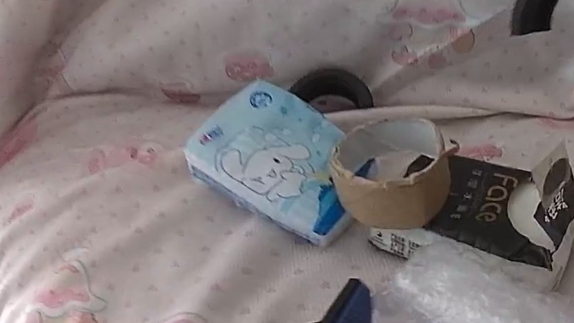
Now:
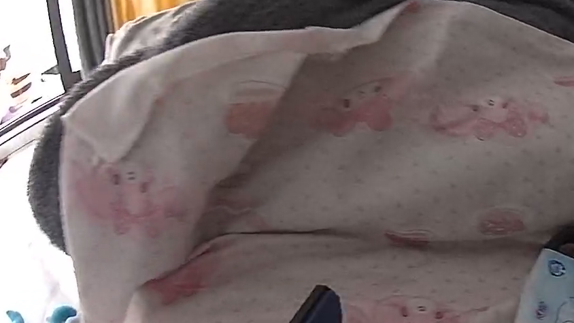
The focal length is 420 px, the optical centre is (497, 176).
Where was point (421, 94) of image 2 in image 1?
out of view
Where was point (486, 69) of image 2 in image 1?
out of view
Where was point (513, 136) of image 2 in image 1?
out of view
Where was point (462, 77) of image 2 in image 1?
out of view
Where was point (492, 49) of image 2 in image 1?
out of view
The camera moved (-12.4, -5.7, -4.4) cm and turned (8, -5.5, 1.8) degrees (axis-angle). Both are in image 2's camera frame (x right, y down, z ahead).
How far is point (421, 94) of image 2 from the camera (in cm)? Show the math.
Match in image 1: out of view, so can't triangulate
Depth: about 25.6 cm
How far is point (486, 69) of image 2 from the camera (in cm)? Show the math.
Match in image 1: out of view, so can't triangulate
Depth: about 28.8 cm
